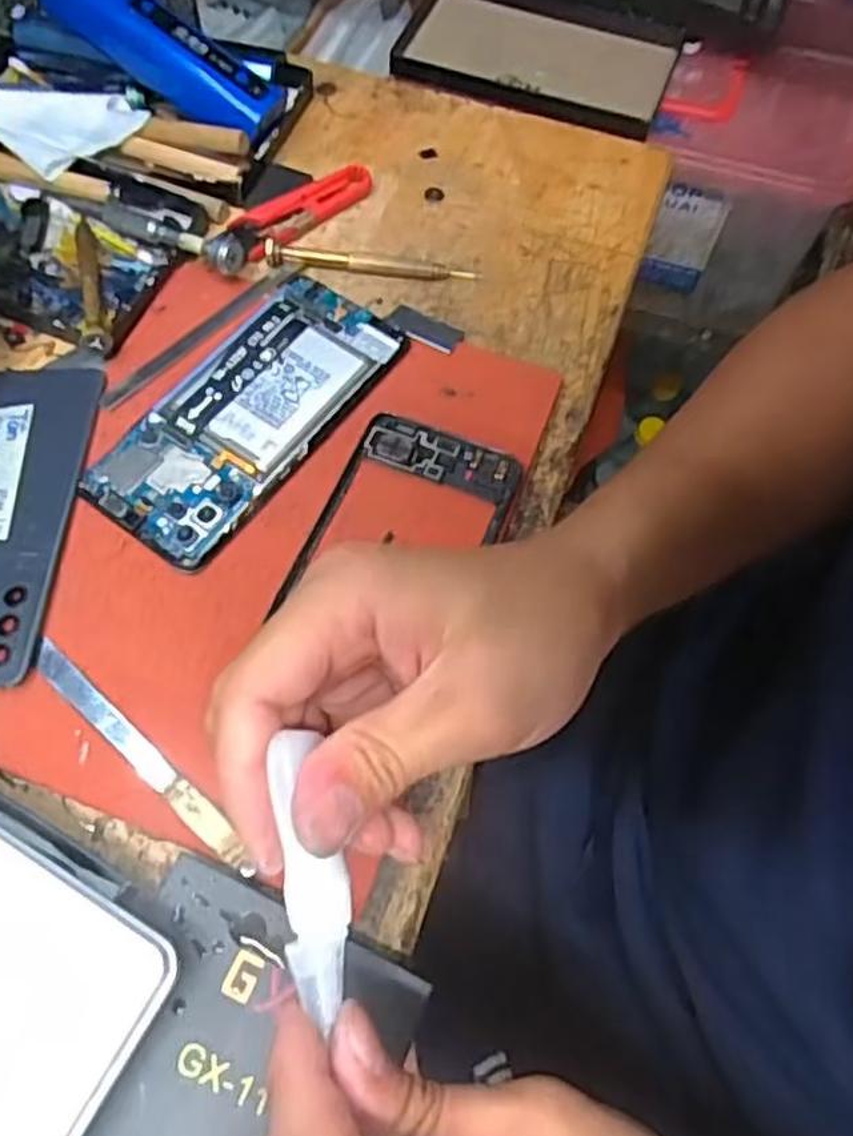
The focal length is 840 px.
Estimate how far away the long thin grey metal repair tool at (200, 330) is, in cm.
41.4
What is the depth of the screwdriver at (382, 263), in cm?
43.4
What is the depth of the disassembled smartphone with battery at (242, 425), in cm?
38.0
